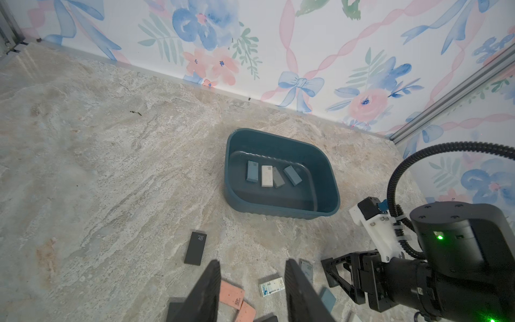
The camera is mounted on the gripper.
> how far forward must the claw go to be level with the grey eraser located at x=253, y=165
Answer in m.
Approximately 0.295 m
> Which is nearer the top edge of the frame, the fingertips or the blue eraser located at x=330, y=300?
The fingertips
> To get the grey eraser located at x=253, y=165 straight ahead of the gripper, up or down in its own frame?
Down
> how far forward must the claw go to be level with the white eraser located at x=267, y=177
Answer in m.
Approximately 0.279 m
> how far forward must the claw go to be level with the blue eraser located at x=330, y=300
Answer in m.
Approximately 0.121 m
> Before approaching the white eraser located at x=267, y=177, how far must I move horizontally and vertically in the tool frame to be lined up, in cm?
2.9 cm right; 11.6 cm down
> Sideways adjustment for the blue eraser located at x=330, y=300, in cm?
13.5 cm right
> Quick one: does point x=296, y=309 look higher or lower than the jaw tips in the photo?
Lower
